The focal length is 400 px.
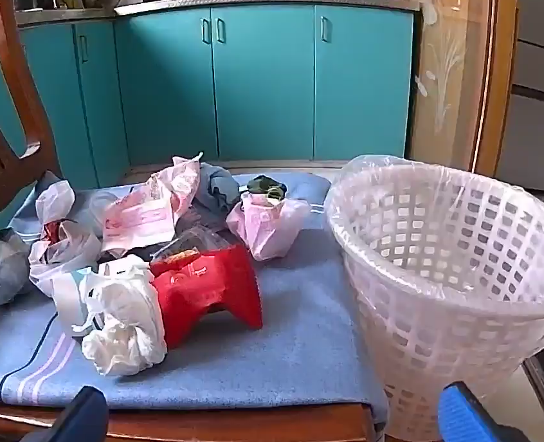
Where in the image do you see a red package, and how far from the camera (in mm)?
(211, 283), 283 mm

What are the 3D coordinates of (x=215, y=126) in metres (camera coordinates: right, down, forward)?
(-0.247, -0.418, 1.700)

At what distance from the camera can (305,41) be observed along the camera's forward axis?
152.4 cm

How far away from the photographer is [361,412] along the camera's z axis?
0.756 feet

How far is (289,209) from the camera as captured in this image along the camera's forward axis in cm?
35.4

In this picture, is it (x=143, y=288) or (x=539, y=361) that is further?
(x=539, y=361)

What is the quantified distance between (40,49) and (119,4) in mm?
839

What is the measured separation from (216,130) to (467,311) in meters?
1.578

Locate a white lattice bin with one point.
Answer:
(455, 283)

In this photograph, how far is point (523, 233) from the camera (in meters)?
0.420

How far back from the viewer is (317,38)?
151.7 cm

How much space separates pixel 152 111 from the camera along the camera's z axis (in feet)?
5.442

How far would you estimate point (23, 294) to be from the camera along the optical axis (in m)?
0.348

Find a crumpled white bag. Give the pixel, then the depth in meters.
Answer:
[124,328], 0.249 meters

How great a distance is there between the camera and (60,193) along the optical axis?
31.7 centimetres

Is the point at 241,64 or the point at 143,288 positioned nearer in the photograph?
the point at 143,288

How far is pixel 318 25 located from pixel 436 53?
1.581ft

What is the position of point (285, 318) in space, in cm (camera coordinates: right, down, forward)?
(1.0, 7.6, 30.7)

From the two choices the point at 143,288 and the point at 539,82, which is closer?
the point at 143,288

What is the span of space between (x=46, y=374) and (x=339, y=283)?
25.5 centimetres
